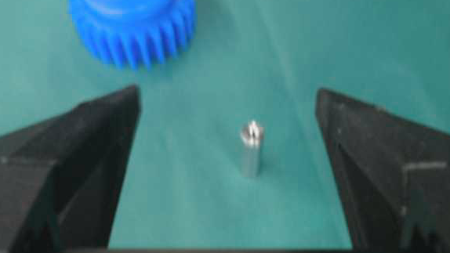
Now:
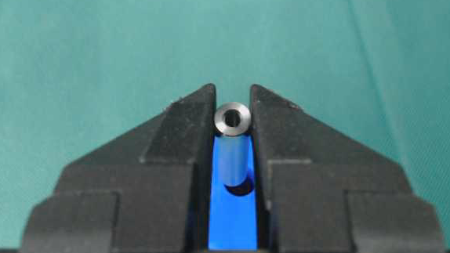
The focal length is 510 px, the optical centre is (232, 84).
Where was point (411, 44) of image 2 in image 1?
out of view
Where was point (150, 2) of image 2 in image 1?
out of view
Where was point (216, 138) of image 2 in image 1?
moved
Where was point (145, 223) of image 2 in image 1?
on the gripper
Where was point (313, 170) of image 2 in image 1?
on the gripper
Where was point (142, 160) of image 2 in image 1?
on the gripper
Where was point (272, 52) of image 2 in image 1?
out of view
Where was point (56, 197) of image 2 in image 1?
on the gripper
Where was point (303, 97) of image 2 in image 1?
out of view
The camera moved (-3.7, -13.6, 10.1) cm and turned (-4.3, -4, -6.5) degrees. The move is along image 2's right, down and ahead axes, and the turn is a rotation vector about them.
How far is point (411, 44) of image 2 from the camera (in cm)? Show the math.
Match in image 1: out of view, so can't triangulate
Depth ≈ 29.6 cm
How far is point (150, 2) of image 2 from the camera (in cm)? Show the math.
Match in image 1: out of view, so can't triangulate
Depth ≈ 31.1 cm
